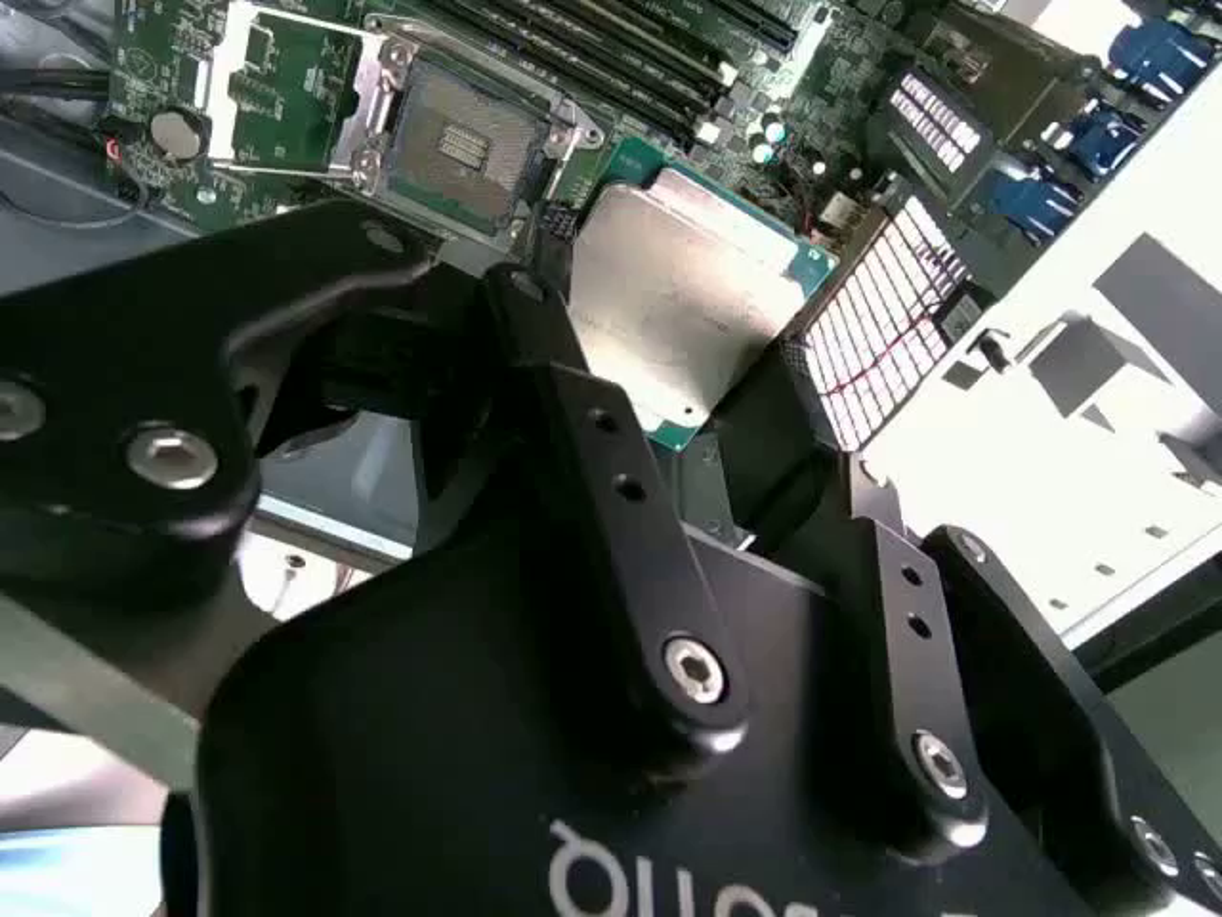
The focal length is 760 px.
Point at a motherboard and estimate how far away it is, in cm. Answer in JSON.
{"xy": [461, 113], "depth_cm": 31.0}
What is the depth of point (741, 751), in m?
0.071
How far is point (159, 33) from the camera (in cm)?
30.0
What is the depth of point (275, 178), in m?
0.335
